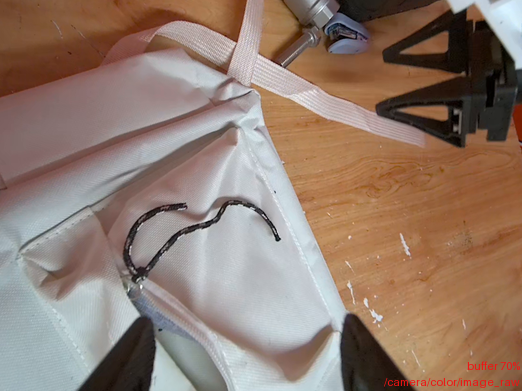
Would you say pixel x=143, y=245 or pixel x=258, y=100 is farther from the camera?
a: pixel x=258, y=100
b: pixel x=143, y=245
a: pixel x=258, y=100
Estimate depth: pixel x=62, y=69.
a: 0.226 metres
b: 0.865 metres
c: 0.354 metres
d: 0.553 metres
a: 0.226 metres
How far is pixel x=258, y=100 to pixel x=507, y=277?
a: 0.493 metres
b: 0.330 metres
a: 0.493 metres
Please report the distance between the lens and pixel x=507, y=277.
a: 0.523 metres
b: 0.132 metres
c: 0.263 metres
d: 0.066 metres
a: 0.523 metres
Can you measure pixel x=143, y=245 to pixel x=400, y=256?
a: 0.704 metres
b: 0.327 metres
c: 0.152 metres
b: 0.327 metres
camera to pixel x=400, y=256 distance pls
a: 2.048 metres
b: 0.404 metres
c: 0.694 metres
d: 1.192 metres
b: 0.404 metres
